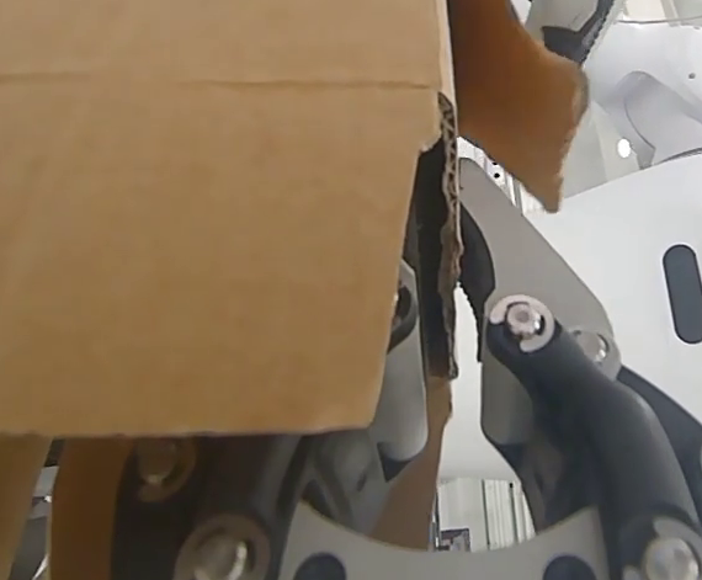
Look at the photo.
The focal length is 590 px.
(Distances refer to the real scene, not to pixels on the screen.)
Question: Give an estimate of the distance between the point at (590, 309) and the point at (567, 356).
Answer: 1.2 cm

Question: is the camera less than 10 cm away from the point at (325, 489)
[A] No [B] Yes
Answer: B

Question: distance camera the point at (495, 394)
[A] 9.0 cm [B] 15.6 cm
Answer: A

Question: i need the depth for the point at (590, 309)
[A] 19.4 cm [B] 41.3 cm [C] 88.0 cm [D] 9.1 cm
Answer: D

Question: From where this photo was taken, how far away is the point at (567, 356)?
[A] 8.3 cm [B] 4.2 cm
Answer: A

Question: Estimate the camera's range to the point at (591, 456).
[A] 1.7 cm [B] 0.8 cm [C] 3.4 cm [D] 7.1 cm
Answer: D

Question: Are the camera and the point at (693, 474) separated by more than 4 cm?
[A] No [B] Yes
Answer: B

